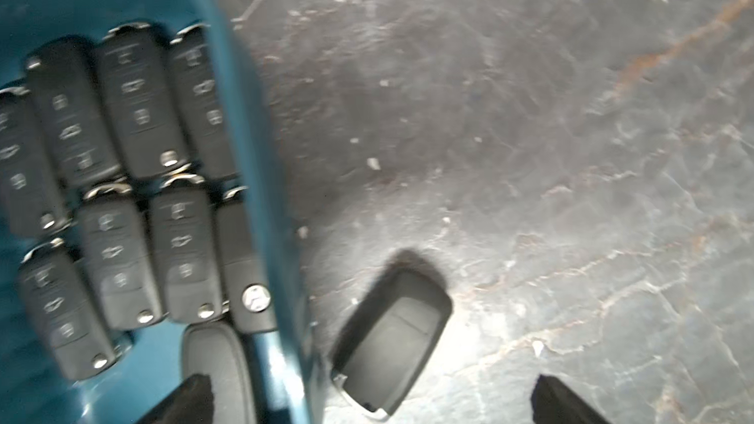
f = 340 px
**Question:** Which of the black car key at pixel 18,166 or the fob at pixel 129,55 has the larger y coordinate if y increases downward in the image?
**Answer:** the black car key

**Question:** Suppose the wrist-camera picture is spun 180 degrees. Of the black car key at pixel 18,166 or the fob, which ends up closer to the image's bottom?
**Answer:** the fob

**Question:** Would the centre of the photo get closer to the fob if the fob were nudged slightly rightward?
**Answer:** yes

